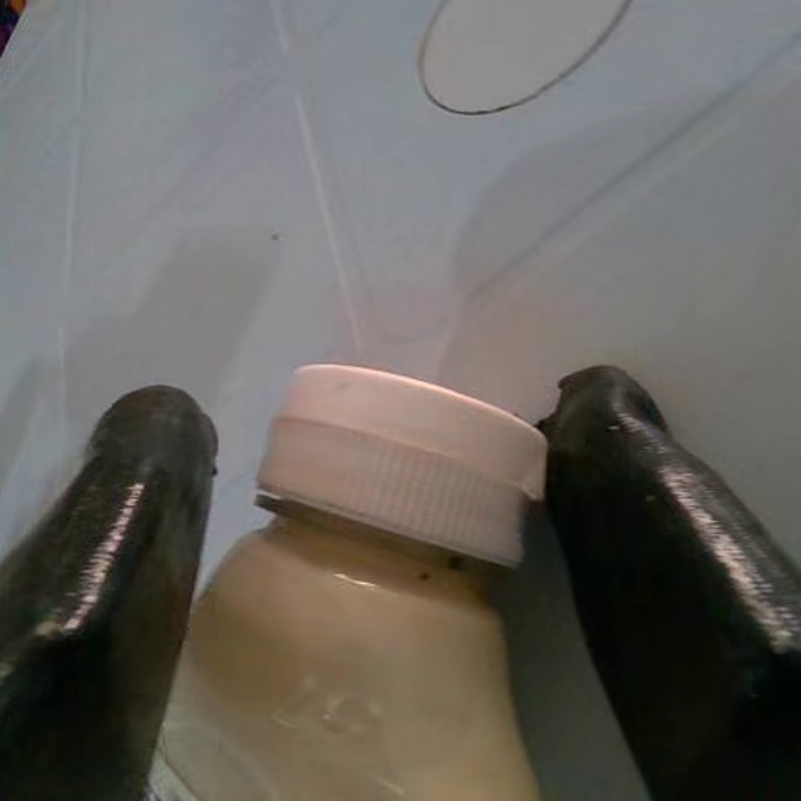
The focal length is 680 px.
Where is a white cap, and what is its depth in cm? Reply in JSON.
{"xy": [403, 456], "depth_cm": 8.3}
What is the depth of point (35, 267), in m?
0.279
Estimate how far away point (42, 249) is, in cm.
28.0
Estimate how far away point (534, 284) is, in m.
0.112
